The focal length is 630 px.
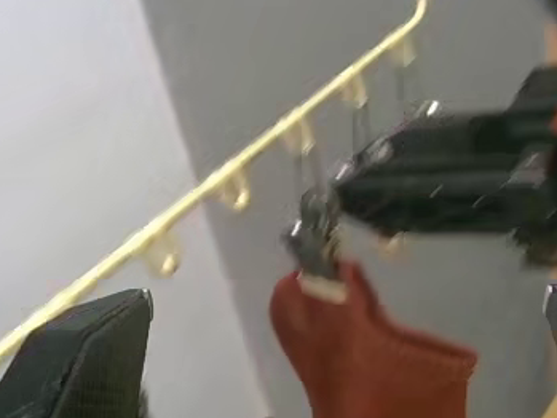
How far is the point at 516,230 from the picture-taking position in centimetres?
18.4

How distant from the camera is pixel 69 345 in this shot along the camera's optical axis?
0.075 metres

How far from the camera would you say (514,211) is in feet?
0.592

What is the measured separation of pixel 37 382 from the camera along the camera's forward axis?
0.228 ft

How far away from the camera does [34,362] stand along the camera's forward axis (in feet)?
0.240

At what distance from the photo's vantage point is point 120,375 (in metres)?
0.086

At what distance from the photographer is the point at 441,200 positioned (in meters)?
0.189

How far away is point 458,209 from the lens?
7.38 inches

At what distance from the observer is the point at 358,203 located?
0.202 metres

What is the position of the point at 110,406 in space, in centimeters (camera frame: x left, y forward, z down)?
(2.2, 8.1, 2.6)
